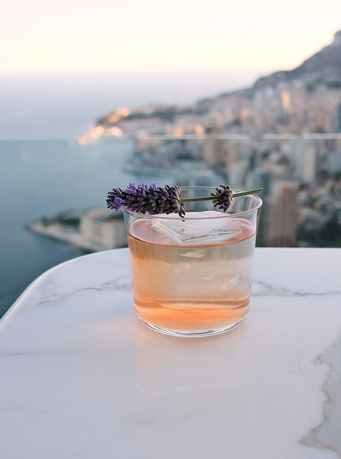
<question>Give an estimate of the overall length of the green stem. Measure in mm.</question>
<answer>52</answer>
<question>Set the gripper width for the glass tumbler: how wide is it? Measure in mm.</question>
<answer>89</answer>
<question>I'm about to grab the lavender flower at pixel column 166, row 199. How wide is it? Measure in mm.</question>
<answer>18</answer>
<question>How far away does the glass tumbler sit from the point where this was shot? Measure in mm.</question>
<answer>434</answer>
